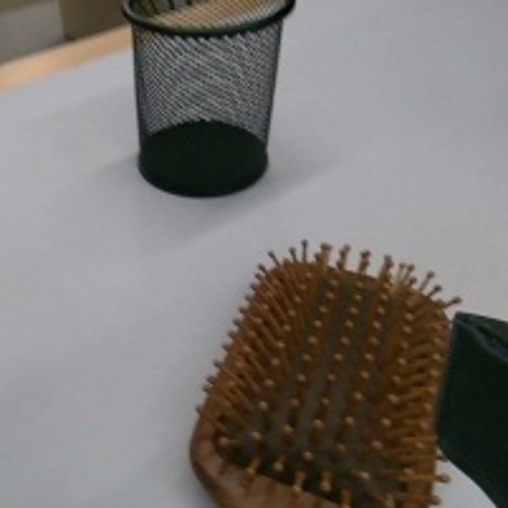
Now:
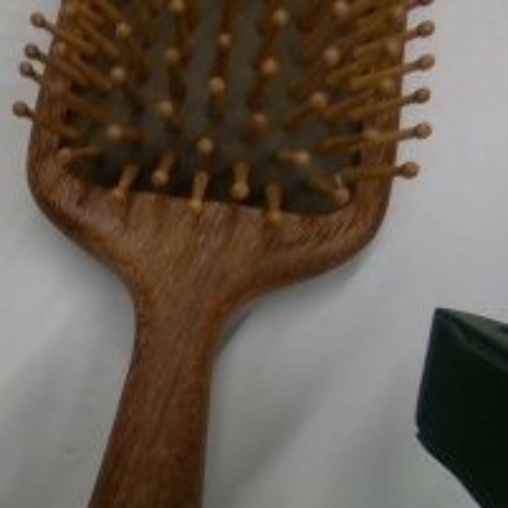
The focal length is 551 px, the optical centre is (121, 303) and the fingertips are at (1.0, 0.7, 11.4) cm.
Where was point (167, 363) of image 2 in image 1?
out of view
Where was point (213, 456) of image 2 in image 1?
out of view
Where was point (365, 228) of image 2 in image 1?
out of view
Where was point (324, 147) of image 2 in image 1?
[381, 474]
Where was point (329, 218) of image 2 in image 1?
out of view
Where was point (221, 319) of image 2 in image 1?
out of view
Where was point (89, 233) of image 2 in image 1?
[223, 493]
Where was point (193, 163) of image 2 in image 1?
[296, 465]
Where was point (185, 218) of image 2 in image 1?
[287, 498]
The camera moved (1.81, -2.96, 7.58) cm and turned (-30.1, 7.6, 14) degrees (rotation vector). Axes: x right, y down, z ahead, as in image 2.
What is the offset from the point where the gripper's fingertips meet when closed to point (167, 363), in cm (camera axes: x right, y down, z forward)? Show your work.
Match in image 1: out of view, so can't triangulate
Estimated depth ≈ 11.5 cm
Right of the camera = (x - centre x) * depth / focal length = (167 - 121) * 11.5 / 551 = 1.0 cm
Down from the camera = (y - centre y) * depth / focal length = (363 - 303) * 11.5 / 551 = 1.3 cm
Offset = (right, down, depth) - fingertips = (1.0, 1.3, 11.5) - (1.0, 0.7, 11.4) = (0.0, 0.6, 0.1) cm
If I closed now, would that point be between the fingertips? yes
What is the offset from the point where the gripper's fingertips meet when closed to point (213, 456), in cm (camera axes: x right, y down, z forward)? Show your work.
Match in image 1: out of view, so can't triangulate
Estimated depth ≈ 12.5 cm
Right of the camera = (x - centre x) * depth / focal length = (213 - 121) * 12.5 / 551 = 2.1 cm
Down from the camera = (y - centre y) * depth / focal length = (456 - 303) * 12.5 / 551 = 3.5 cm
Offset = (right, down, depth) - fingertips = (2.1, 3.5, 12.5) - (1.0, 0.7, 11.4) = (1.1, 2.8, 1.1) cm
If I closed now, would that point be between the fingertips? no
